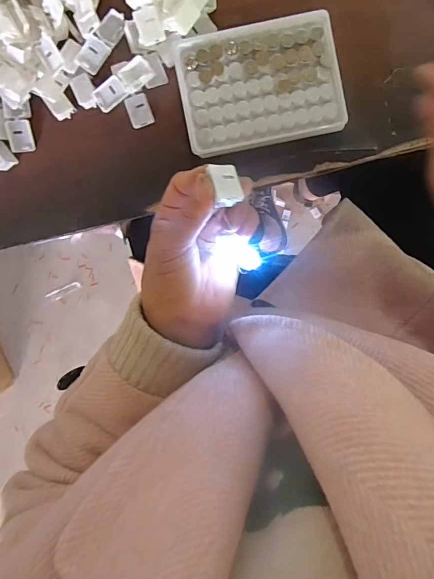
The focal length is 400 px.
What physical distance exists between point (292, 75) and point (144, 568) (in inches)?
12.67

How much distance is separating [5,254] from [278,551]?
119.0cm

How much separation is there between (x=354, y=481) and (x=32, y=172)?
35.4 cm

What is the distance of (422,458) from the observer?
7.07 inches

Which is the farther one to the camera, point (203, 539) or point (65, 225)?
point (65, 225)

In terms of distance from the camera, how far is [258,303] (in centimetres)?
39.4

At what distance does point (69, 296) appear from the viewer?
46.83 inches

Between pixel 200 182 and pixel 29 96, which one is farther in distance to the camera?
pixel 29 96

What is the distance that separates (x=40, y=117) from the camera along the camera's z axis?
36.1 cm

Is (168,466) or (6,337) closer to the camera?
(168,466)

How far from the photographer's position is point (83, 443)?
340 mm

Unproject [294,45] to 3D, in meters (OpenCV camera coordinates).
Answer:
(0.062, -0.197, 0.289)

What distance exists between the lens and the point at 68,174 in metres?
0.373

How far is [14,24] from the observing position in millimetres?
309

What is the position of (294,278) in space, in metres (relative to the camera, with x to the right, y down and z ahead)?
(0.082, -0.014, 0.411)

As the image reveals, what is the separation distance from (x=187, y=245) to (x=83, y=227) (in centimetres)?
15.6

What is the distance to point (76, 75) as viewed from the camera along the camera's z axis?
33.7 centimetres

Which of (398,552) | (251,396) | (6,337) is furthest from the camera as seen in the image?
(6,337)

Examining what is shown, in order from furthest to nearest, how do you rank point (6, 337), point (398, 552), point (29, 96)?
point (6, 337) → point (29, 96) → point (398, 552)

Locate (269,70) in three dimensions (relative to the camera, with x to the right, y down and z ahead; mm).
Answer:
(43, -179, 298)

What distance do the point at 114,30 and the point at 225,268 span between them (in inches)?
9.03

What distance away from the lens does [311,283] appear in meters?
0.411

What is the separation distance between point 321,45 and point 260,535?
1.062 feet
